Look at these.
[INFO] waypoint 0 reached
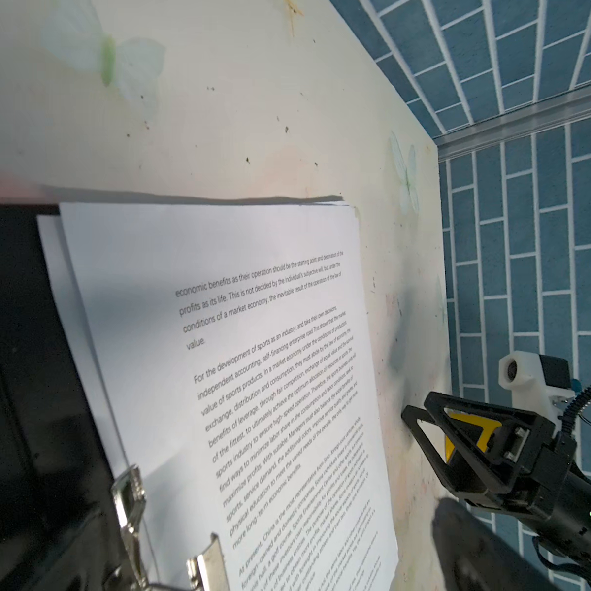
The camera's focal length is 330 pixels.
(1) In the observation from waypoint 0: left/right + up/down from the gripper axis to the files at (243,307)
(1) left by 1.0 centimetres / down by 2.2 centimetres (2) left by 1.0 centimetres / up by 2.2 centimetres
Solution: 2
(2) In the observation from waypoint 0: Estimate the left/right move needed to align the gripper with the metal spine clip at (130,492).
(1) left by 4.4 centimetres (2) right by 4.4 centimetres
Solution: 1
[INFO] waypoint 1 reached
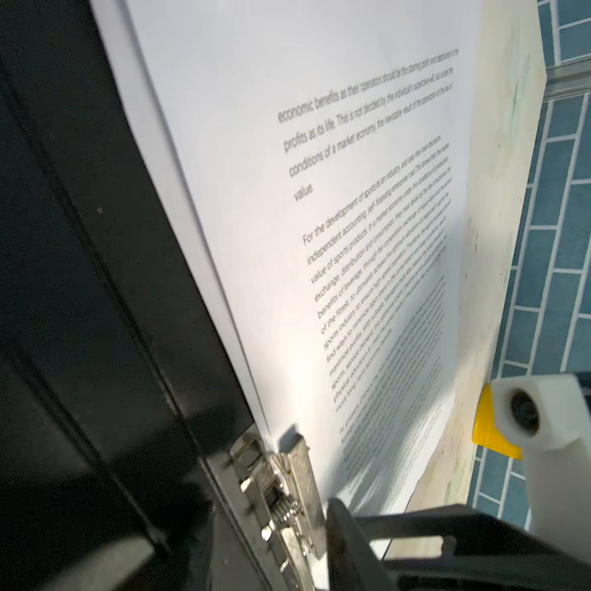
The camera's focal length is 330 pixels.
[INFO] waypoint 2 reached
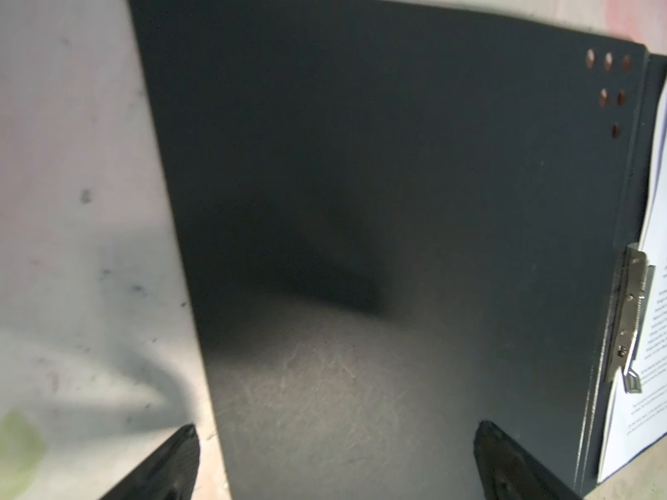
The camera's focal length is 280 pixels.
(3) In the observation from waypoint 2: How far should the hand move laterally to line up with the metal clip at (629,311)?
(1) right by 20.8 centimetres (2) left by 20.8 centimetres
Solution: 1
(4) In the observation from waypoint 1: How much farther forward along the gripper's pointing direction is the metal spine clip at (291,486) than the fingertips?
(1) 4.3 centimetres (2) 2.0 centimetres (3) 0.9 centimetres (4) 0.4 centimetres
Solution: 2
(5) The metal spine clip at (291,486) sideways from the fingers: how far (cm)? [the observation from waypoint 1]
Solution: Right by 1.0 centimetres.
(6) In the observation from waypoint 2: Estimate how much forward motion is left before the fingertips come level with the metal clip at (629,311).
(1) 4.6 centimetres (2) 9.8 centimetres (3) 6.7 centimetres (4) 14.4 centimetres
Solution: 2
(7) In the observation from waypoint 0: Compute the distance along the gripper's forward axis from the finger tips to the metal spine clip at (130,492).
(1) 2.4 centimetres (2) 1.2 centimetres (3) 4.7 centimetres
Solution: 2
